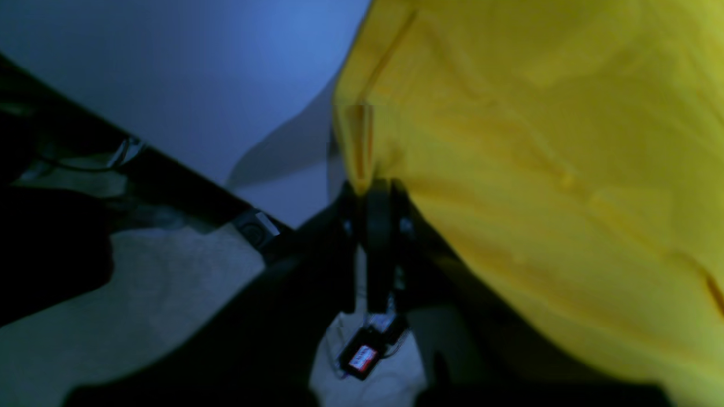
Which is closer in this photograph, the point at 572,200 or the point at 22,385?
the point at 572,200

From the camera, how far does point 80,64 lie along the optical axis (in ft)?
0.557

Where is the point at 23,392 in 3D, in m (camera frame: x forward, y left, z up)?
(0.877, 0.955, -0.533)

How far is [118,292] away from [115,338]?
0.463 feet

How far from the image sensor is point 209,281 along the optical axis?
0.889 m

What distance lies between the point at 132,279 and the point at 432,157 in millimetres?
970

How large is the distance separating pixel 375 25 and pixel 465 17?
0.051 meters

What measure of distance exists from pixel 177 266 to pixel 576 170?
0.949 m

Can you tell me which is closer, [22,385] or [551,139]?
[551,139]

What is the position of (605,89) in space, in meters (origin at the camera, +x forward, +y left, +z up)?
(0.191, -0.152, 0.071)

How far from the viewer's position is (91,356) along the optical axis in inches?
34.56

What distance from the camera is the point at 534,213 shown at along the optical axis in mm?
188

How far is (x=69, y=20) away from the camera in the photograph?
0.166m

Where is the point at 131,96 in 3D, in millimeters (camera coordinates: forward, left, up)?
(175, 126, 59)

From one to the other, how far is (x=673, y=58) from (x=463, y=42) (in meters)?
0.142

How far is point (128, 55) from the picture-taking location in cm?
17.1

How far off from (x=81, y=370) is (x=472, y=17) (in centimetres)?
124.7

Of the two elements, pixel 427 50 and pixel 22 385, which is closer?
pixel 427 50

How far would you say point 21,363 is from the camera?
2.826ft

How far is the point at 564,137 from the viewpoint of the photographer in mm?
189

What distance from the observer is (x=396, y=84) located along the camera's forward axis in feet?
0.561
